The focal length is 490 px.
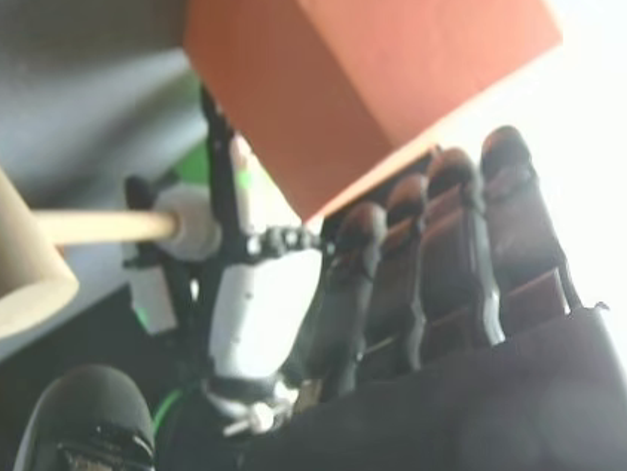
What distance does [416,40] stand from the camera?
0.169m

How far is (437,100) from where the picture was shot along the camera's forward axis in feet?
0.548

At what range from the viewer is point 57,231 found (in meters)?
0.229

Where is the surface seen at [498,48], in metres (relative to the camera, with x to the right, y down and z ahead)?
(0.066, -0.066, 0.179)

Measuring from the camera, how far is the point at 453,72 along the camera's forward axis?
0.562 ft

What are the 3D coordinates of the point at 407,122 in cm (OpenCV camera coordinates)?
(3.0, -3.6, 16.2)

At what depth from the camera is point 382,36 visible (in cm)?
16.5

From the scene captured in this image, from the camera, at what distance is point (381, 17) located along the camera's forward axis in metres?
0.166

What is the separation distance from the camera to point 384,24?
16.6 centimetres

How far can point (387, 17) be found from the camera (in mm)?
167

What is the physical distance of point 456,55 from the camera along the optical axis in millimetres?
173
